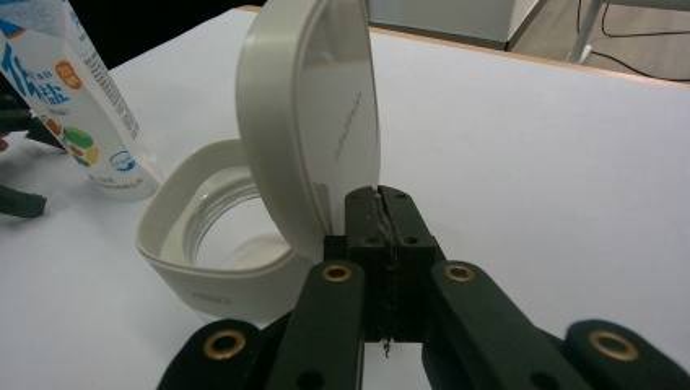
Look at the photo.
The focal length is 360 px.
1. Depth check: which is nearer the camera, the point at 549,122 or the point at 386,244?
point at 386,244
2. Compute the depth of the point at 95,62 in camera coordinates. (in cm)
24.4
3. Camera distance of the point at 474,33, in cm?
164.3
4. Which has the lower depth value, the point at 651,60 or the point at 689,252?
point at 689,252
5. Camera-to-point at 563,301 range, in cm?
20.5
